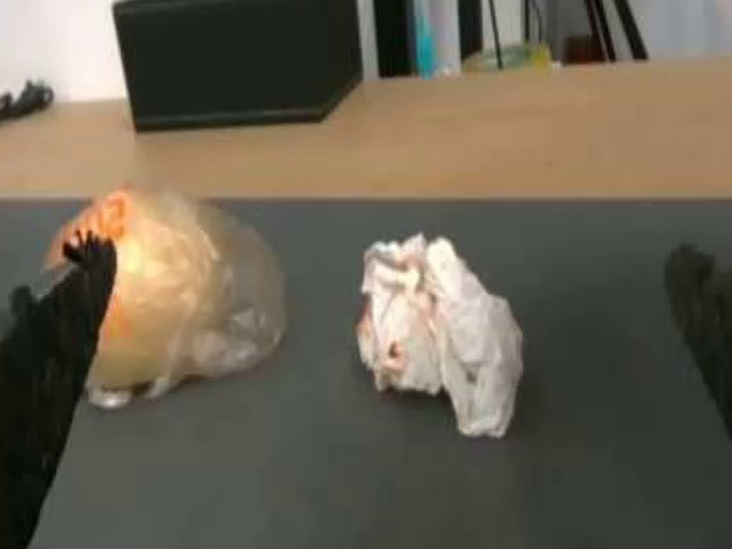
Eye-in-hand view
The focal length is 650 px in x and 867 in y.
(1) Where along the depth axis is the spot at [595, 430], counting from the camera?
Solution: 22.9 cm
(2) Tell me the distance from the camera to the spot at [585, 153].
Solution: 43.2 cm
(3) Is it the spot at [11, 97] or the spot at [570, 492] that's closer to the camera?
Solution: The spot at [570, 492]
(4) What's the depth of the spot at [625, 158] in this frame?
Solution: 41.5 cm
(5) distance from camera to the spot at [90, 197]?
Solution: 49.5 cm
